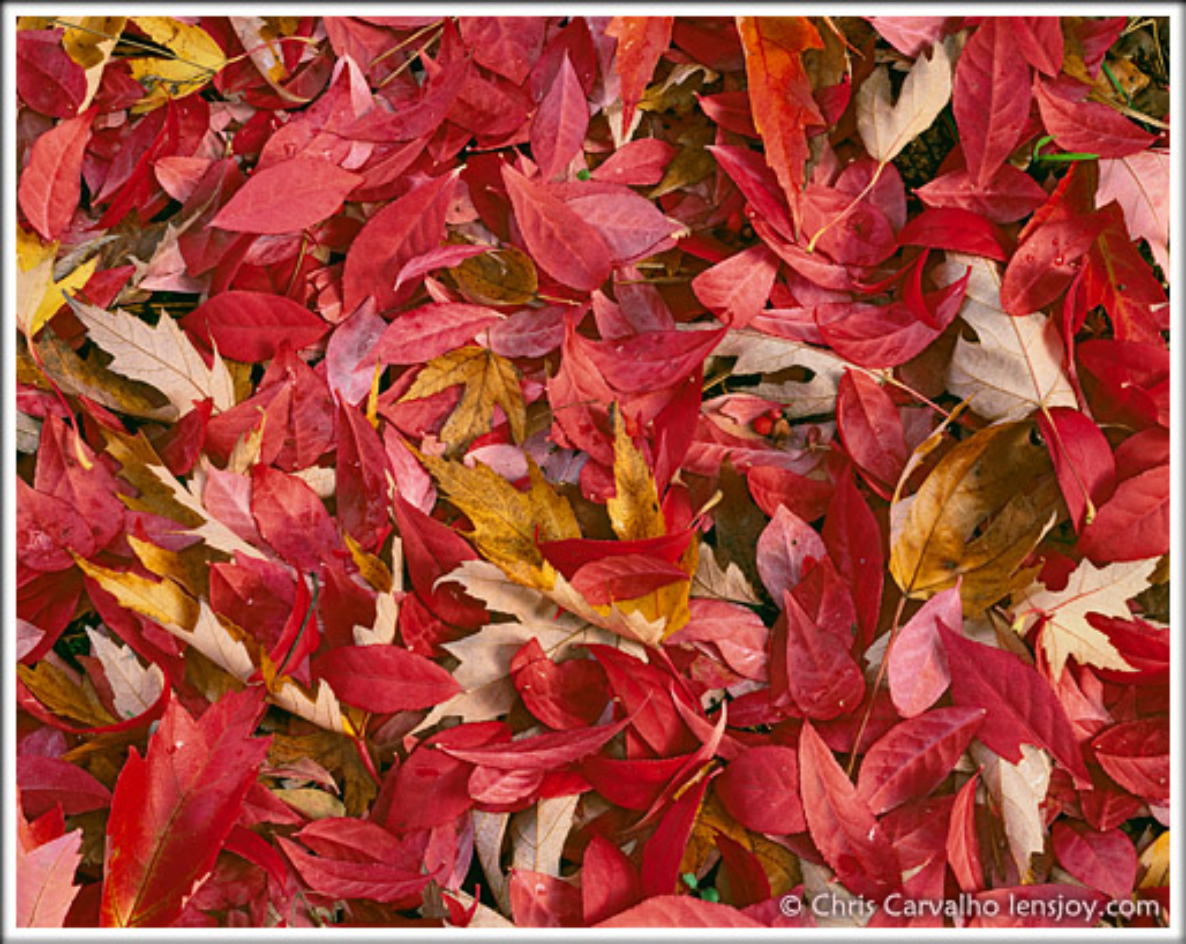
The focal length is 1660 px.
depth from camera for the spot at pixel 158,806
25.1 in.
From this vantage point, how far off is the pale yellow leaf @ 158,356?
26.8 in.
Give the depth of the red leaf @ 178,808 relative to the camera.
25.1 in.
